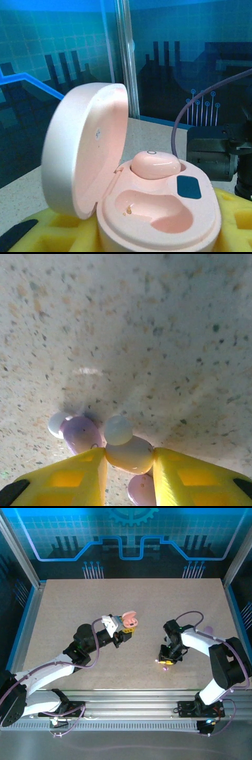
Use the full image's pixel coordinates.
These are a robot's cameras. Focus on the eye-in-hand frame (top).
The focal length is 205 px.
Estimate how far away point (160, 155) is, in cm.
9.3
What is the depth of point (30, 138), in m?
0.560
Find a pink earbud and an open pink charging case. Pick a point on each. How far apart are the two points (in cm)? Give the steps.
Pink earbud: pixel (155, 164), depth ≈ 8.7 cm
Open pink charging case: pixel (161, 210), depth ≈ 7.1 cm
Difference in the image plane ≈ 1.3 cm
Depth difference = 8.7 - 7.1 = 1.6 cm
Total distance = √(difference in the image plane² + depth difference²) = √(1.3² + 1.6²) = 2.1 cm
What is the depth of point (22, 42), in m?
0.505
